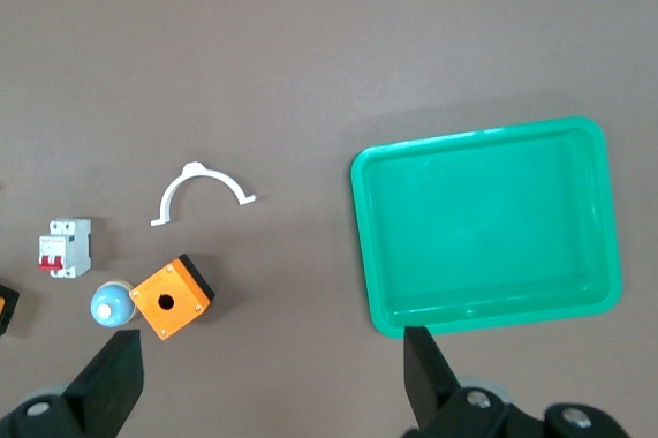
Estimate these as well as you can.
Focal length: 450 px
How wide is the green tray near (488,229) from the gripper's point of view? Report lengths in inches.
13.1 in.

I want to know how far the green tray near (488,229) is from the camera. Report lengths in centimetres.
61.5 cm.

